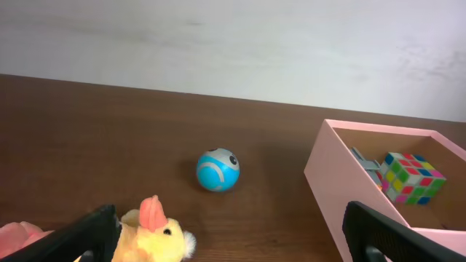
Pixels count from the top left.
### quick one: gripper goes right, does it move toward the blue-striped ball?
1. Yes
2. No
2. No

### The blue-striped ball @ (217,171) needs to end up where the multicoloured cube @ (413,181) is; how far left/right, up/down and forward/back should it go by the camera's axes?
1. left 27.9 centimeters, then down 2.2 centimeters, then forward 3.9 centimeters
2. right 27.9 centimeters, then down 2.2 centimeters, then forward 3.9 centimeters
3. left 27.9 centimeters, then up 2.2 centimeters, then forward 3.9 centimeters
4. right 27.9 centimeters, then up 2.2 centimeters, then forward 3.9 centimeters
2. right 27.9 centimeters, then down 2.2 centimeters, then forward 3.9 centimeters

